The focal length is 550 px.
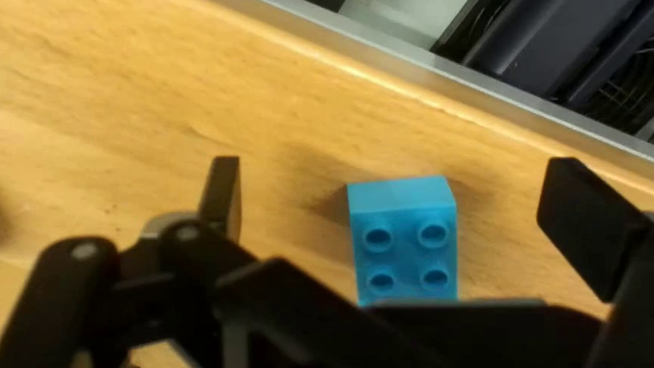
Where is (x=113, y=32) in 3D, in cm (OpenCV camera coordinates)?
(-6.9, -4.9, 17.4)

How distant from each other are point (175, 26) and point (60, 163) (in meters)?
0.070

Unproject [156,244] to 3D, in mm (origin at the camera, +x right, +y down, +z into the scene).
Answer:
(-34, 12, 110)

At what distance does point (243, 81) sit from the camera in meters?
0.182

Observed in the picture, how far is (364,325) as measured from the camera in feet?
0.265

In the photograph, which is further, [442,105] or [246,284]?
[442,105]

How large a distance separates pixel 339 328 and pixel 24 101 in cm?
15.7

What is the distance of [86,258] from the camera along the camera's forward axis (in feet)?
0.331

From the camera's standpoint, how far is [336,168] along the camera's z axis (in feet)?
0.648

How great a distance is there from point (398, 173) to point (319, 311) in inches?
4.68

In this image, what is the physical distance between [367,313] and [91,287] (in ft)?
0.156

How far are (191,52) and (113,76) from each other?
0.094ft

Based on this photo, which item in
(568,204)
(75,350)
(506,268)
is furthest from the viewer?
(506,268)

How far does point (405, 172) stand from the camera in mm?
199

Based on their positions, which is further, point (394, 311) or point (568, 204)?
point (568, 204)

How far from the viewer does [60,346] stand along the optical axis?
0.082 meters

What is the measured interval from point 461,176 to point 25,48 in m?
0.155

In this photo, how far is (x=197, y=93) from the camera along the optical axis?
0.604 feet

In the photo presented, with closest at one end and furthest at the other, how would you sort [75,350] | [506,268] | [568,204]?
[75,350] → [568,204] → [506,268]

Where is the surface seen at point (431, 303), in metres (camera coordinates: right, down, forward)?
(0.018, 0.021, 0.099)

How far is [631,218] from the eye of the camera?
0.131 m

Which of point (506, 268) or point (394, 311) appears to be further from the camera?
point (506, 268)

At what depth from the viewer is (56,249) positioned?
10.4 cm
